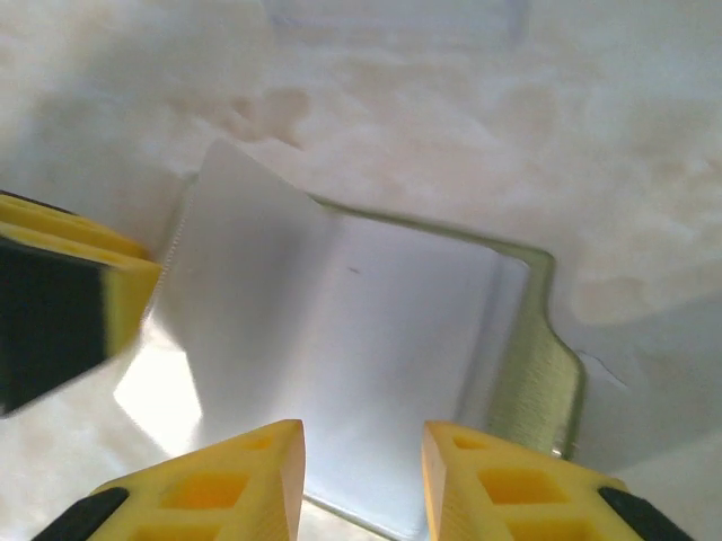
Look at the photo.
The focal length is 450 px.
camera range gap the point at (300, 26) over the point at (491, 227) = 1.6 inches.
range to the point at (588, 201) = 5.7 inches.
estimated depth of the point at (436, 457) = 3.1 inches.
camera-to-point at (14, 366) distance = 5.3 inches.
distance camera to the point at (125, 247) = 7.5 inches.
